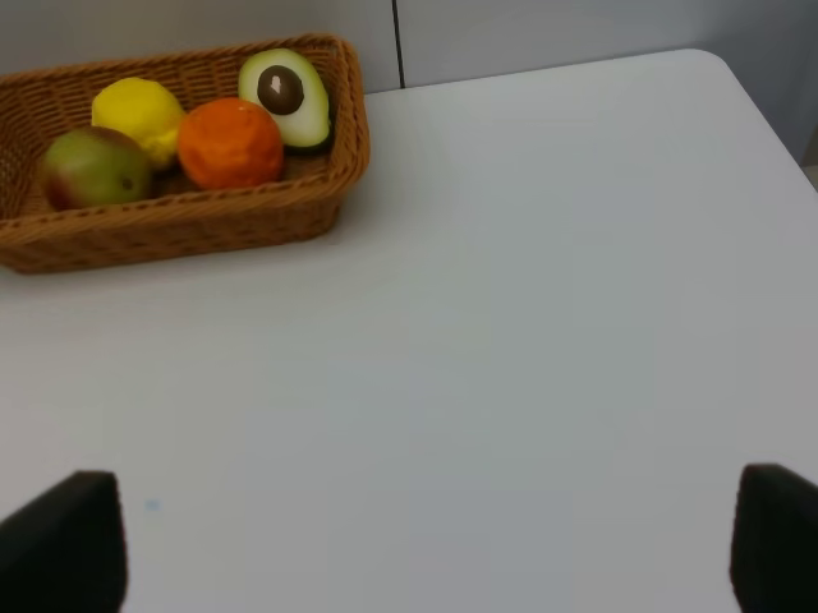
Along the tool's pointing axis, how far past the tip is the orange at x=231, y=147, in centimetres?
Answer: Approx. 42.0 centimetres
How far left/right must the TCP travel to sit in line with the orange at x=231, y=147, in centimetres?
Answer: Left by 12.0 centimetres
